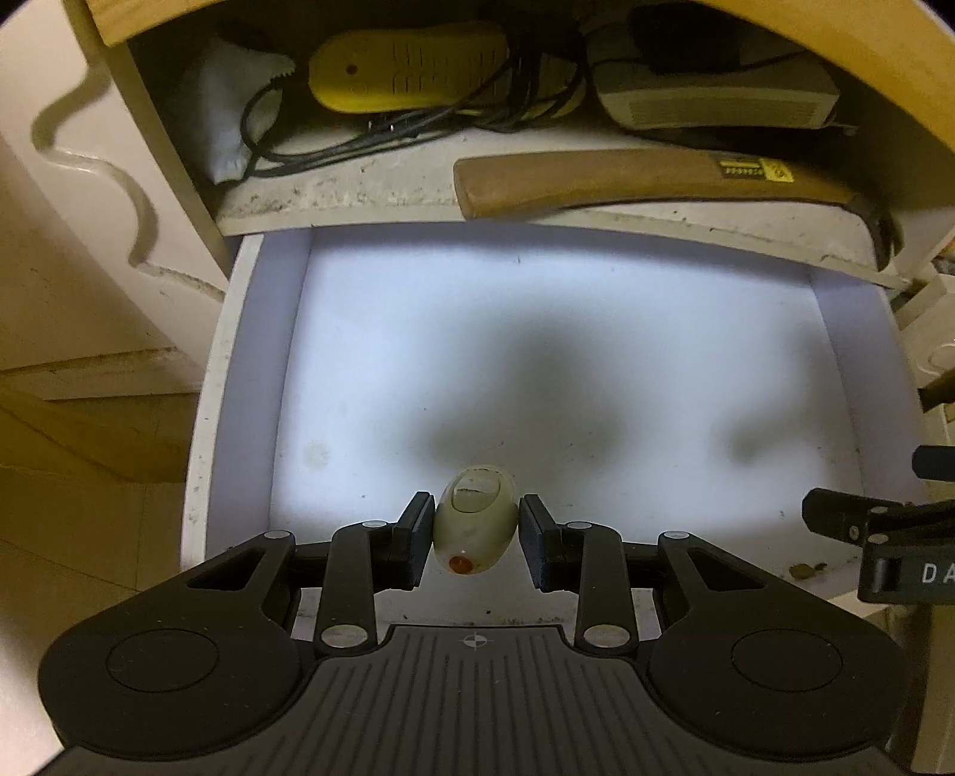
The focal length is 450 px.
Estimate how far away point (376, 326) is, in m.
0.26
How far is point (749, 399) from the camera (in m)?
0.25
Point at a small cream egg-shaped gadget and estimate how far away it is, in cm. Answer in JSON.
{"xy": [475, 526], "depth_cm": 13.6}
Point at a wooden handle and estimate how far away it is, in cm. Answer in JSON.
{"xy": [597, 179], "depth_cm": 16.9}
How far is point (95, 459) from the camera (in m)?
0.21
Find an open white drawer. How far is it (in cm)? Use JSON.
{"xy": [239, 382], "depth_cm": 18.5}
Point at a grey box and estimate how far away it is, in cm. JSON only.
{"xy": [717, 96], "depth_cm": 17.1}
